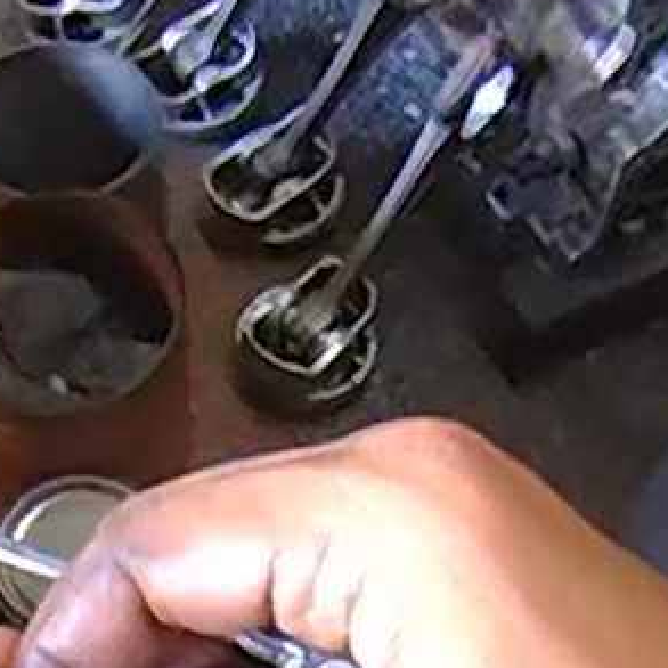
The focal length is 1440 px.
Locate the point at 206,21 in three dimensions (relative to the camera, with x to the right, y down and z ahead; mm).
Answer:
(-74, -180, 838)

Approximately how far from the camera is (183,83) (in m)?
0.83

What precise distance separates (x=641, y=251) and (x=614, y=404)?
0.09 meters

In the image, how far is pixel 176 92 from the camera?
0.83m

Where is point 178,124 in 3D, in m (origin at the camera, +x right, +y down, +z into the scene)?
(-0.090, -0.121, 0.837)

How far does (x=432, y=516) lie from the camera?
18.8cm

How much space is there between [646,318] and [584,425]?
0.219ft

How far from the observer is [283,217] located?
80.8cm

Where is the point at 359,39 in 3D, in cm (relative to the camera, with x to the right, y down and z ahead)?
(1.3, -15.3, 76.2)

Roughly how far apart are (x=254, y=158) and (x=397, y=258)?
10.0cm

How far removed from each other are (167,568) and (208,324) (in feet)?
2.02

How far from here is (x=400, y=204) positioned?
75.3 centimetres

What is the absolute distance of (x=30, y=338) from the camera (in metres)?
0.59

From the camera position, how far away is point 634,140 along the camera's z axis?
683mm

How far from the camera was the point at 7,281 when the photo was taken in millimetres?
590

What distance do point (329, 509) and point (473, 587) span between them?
0.02m

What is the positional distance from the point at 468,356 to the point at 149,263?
0.24m

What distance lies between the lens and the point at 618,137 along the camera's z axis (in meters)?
0.68
